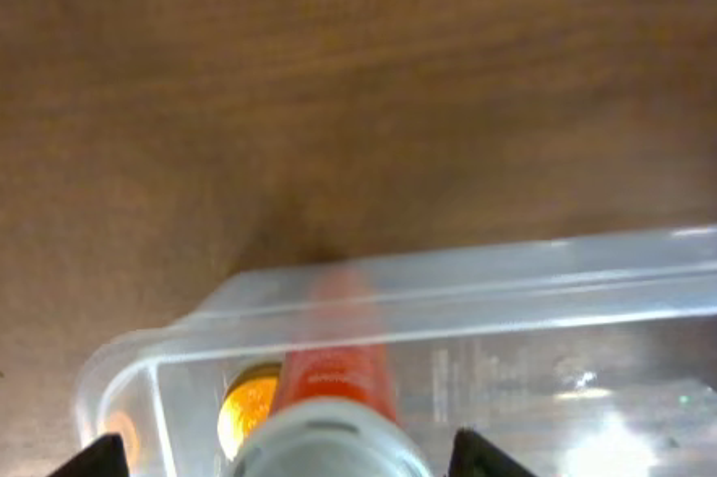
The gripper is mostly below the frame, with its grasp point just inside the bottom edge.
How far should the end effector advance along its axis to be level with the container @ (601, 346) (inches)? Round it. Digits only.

4

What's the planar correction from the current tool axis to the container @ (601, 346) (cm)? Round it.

13 to the right, then 5 down

